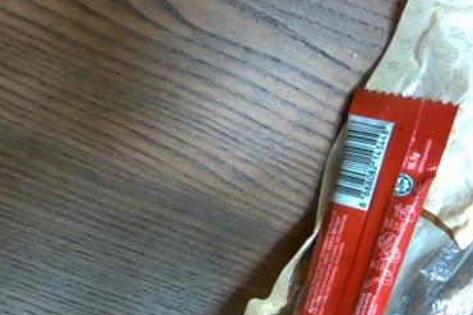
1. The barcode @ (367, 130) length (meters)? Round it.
Around 0.03 meters.
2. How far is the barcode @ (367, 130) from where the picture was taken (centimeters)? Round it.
Around 15 centimeters.
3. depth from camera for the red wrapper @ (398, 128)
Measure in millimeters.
Around 144 millimeters.
